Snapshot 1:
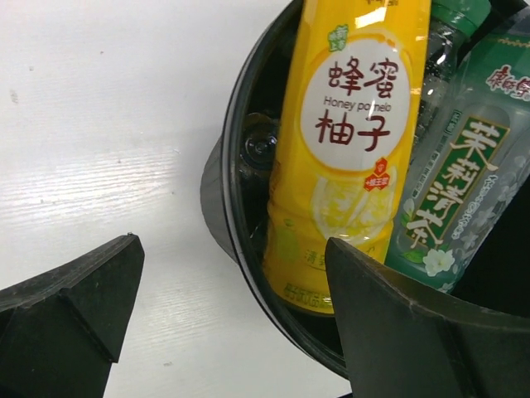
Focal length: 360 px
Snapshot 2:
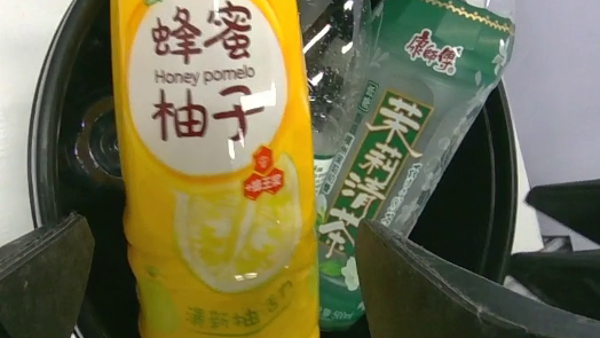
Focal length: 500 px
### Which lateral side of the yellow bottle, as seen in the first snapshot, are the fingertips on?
Left.

